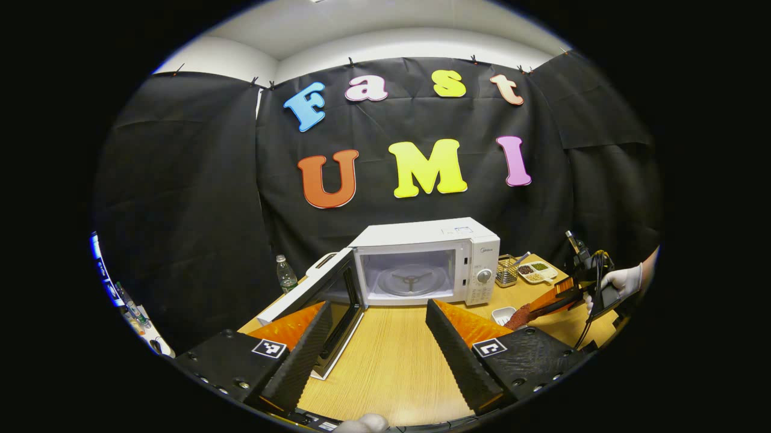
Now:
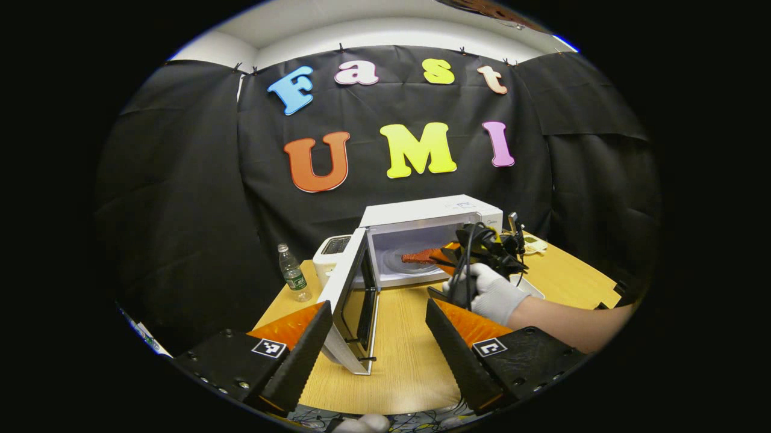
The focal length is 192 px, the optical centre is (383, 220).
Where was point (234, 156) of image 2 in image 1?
[251, 170]
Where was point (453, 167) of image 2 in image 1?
[463, 187]
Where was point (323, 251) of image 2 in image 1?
[318, 265]
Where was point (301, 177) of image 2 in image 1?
[312, 193]
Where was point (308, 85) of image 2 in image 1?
[321, 102]
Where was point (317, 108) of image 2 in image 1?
[329, 125]
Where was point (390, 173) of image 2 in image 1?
[397, 193]
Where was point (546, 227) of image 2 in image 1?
[564, 252]
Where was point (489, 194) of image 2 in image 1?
[501, 216]
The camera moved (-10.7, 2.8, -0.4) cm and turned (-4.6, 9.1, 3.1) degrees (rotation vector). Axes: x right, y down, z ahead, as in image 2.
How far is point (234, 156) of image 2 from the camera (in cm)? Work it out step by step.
In image 1: (251, 170)
Lens distortion: too large to triangulate
Depth by eye: about 62.5 cm
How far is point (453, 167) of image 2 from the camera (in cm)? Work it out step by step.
In image 1: (463, 187)
Lens distortion: too large to triangulate
Depth by eye: about 83.8 cm
